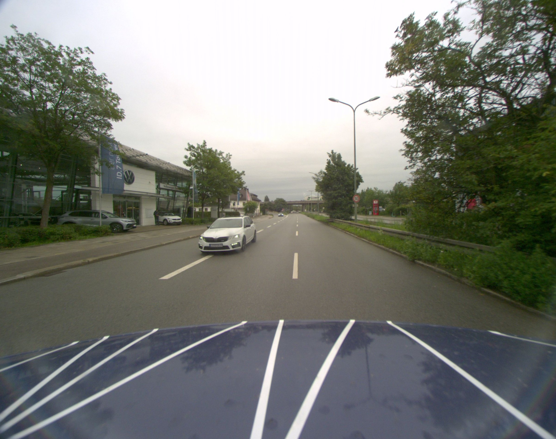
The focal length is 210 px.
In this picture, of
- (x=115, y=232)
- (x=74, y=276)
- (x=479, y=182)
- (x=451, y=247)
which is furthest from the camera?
(x=115, y=232)

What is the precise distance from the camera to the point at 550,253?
3.18 metres

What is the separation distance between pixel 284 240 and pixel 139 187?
59.3 feet

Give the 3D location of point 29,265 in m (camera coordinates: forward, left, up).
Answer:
(7.49, 8.60, -1.58)

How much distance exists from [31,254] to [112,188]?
6865 mm

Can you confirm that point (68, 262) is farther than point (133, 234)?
No

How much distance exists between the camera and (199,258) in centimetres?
822

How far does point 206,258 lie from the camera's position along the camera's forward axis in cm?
839

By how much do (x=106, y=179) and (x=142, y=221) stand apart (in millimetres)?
8987

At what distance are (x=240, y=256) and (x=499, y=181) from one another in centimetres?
760

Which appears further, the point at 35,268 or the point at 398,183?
the point at 398,183

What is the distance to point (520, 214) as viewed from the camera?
3369 mm

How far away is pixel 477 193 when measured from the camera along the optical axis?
3.74m

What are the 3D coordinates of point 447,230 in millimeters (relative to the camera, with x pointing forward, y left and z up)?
(5604, -4616, -294)

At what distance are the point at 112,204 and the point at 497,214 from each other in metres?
23.8

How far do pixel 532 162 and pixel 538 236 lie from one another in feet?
3.82

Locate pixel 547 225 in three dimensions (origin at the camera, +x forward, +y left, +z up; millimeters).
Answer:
(3027, -4012, -86)

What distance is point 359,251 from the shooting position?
829 centimetres

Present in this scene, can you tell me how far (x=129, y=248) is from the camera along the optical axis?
10684mm

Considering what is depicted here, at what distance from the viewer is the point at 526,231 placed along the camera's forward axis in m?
3.02

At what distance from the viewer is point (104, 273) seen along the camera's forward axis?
262 inches

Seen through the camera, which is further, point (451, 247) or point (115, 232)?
point (115, 232)

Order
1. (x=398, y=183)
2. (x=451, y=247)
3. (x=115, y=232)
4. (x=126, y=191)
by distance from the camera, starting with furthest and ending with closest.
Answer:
1. (x=398, y=183)
2. (x=126, y=191)
3. (x=115, y=232)
4. (x=451, y=247)
